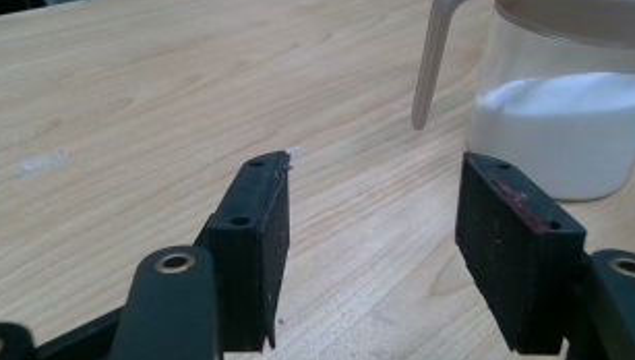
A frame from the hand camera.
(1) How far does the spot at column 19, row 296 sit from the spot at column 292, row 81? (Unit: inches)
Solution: About 7.7 in, straight-line.
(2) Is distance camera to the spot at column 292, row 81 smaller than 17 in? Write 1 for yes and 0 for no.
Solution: 1
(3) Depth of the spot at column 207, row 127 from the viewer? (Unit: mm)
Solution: It's roughly 259 mm from the lens.
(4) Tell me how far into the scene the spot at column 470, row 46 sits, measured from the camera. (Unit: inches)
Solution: Roughly 13.4 in.
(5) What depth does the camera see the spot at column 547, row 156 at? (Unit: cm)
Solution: Depth: 19.2 cm.
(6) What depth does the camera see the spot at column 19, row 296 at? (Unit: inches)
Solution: Maybe 6.7 in.
